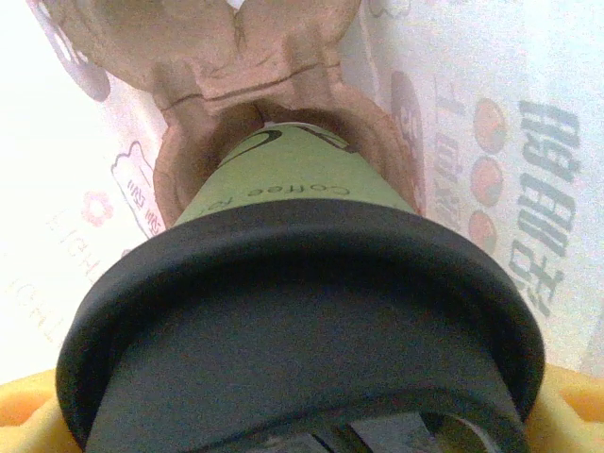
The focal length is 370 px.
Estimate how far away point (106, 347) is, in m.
0.066
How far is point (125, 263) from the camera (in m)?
0.062
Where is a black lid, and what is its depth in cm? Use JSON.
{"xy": [302, 330], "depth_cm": 5.3}
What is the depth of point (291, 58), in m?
0.138
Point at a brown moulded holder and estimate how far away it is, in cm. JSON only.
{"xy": [274, 66], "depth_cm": 13.9}
